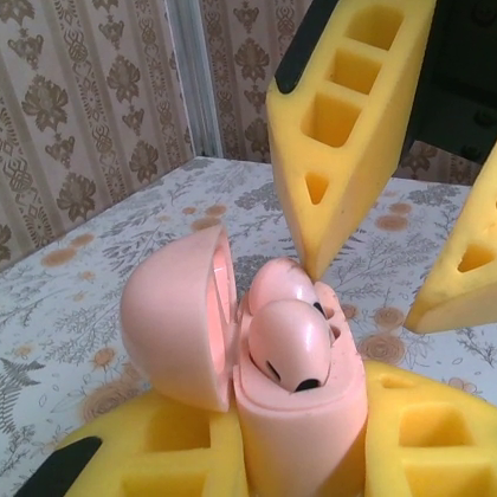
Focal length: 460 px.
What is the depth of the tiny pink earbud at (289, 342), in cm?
6.9
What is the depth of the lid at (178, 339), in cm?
7.4
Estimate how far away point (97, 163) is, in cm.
69.2
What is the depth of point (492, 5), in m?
0.114
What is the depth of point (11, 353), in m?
0.415
